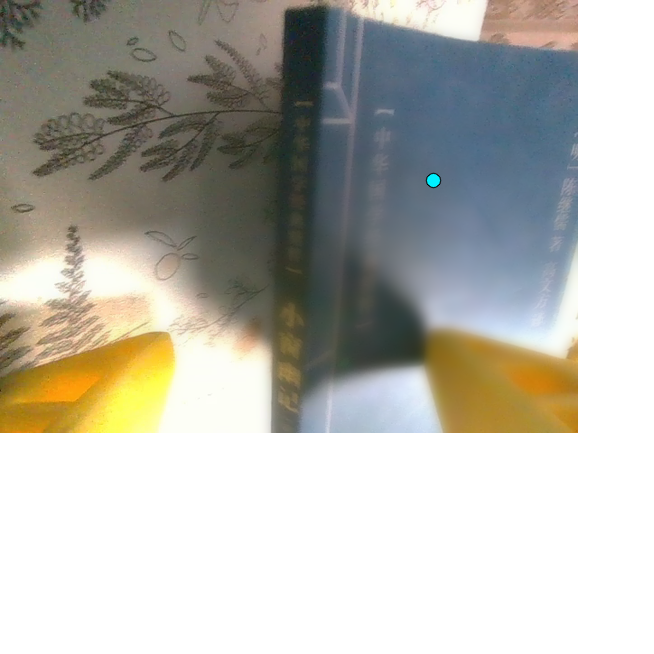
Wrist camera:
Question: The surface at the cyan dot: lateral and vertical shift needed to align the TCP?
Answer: It needs 3.1cm to the right and 4.4cm up.

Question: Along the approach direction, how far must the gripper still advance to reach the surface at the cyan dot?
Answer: Close to 0.7cm.

